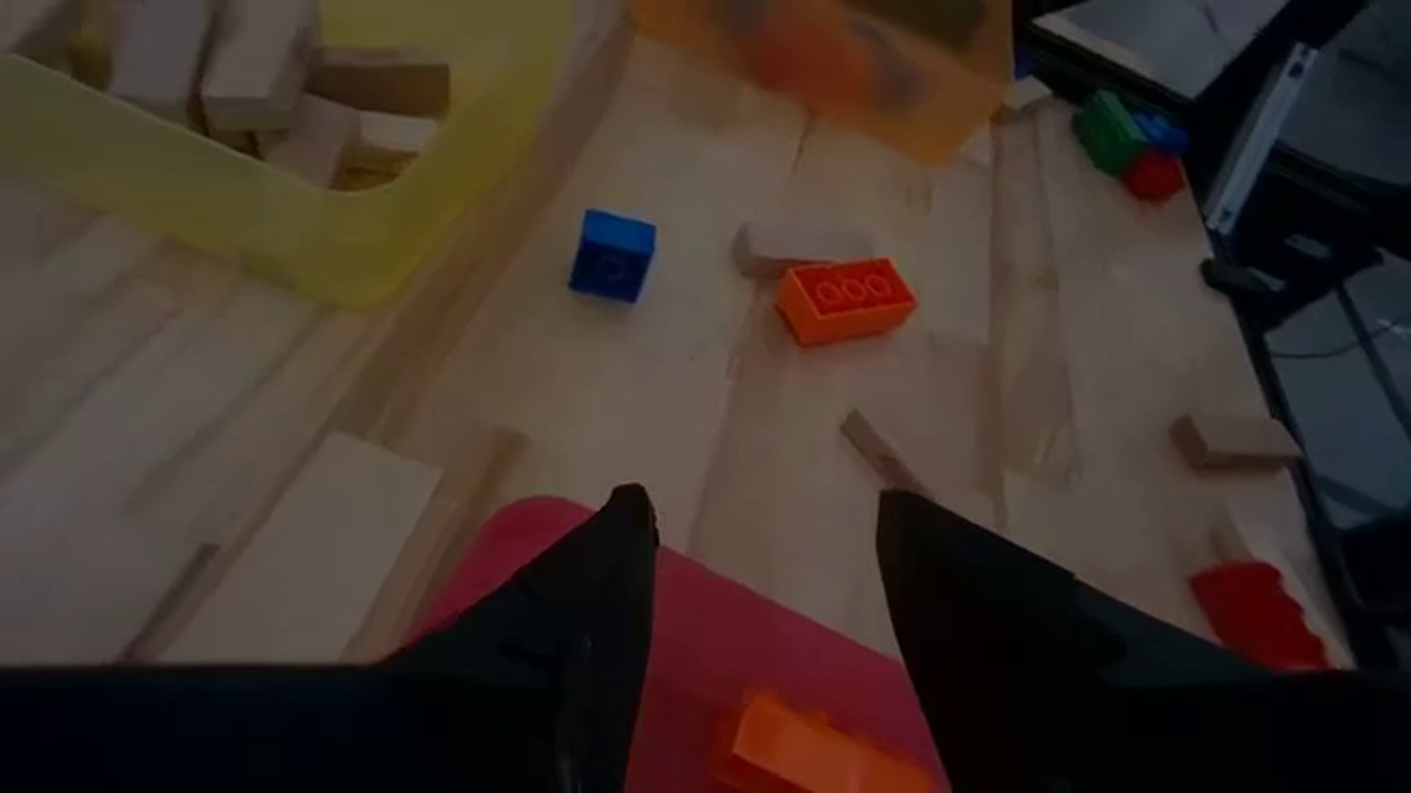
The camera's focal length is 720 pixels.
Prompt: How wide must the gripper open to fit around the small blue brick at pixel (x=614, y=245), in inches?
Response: 1.2 inches

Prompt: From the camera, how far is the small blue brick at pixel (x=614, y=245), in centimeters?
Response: 30.3 centimeters

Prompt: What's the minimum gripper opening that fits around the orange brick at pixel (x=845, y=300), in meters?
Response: 0.038 meters

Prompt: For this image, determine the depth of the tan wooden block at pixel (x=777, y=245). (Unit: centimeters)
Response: 36.6 centimeters

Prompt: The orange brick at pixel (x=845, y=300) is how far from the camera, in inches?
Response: 13.8 inches

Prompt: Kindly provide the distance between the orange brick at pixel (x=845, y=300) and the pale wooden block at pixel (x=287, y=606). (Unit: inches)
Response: 10.3 inches

